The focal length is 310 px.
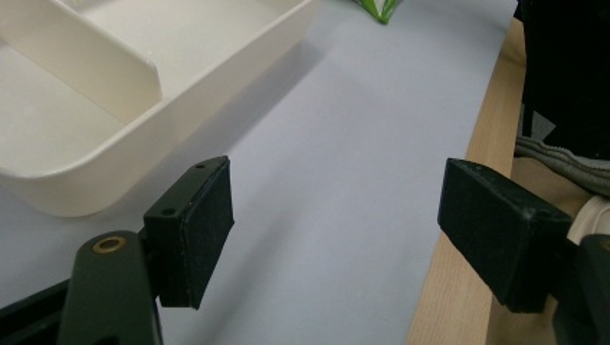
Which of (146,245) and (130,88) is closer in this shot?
(146,245)

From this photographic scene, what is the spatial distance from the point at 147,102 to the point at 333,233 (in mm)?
117

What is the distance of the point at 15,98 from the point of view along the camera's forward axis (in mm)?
167

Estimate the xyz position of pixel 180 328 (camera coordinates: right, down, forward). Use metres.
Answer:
(-0.055, 0.069, 0.137)

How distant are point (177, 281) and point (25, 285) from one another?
0.353 feet

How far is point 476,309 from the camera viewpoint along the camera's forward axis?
0.604ft

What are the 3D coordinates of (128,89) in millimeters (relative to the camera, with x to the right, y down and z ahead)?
(-82, -38, 144)

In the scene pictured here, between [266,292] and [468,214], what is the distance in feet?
0.34

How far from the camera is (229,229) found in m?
0.11

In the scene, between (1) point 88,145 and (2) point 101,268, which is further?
(1) point 88,145

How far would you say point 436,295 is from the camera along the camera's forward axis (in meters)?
0.18

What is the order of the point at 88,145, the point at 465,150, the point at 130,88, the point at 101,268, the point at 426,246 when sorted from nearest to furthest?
the point at 101,268 < the point at 130,88 < the point at 88,145 < the point at 426,246 < the point at 465,150

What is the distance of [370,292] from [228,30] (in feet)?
0.69

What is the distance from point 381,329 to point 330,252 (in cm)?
4.7

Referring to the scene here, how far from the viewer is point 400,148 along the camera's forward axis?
0.748 feet

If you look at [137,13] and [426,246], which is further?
[137,13]

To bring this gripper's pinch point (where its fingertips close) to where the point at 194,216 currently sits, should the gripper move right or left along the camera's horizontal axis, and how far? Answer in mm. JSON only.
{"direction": "left", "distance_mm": 36}

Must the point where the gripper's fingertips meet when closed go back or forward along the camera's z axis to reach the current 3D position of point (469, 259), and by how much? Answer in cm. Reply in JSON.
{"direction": "back", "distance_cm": 2.3}

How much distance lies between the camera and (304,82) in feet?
0.77

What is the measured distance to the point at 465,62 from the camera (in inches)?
12.37

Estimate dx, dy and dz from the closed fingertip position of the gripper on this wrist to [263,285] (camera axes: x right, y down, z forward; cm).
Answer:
(-3.0, 5.4, 4.4)

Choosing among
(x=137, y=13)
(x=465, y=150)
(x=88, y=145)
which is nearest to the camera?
(x=88, y=145)

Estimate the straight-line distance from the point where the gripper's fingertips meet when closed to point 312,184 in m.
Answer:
0.08

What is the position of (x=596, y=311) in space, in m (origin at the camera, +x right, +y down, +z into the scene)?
(0.052, 0.025, 0.056)

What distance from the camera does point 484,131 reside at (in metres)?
0.28

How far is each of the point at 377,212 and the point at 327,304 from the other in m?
0.07

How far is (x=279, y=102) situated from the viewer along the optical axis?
217mm
